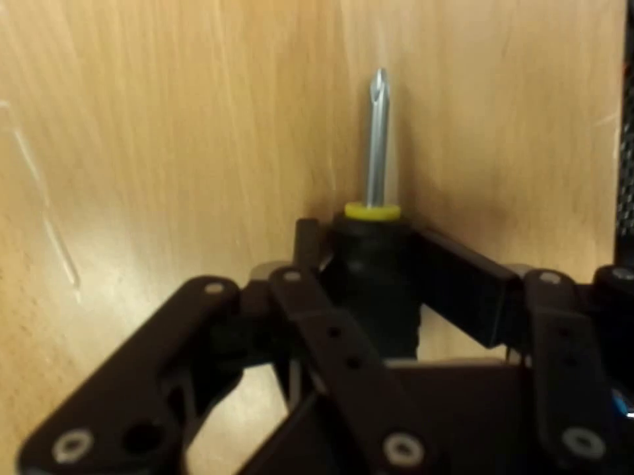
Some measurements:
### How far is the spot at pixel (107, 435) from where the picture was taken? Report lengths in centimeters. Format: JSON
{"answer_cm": 8}

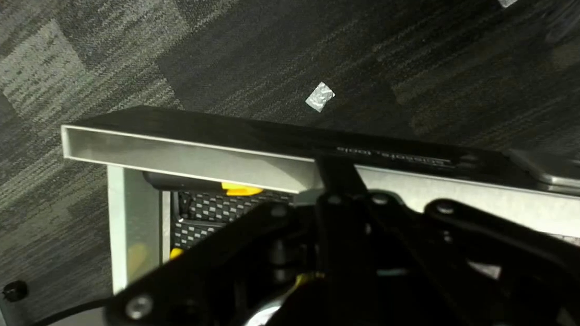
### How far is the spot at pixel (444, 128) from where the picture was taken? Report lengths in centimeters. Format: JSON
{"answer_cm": 91}

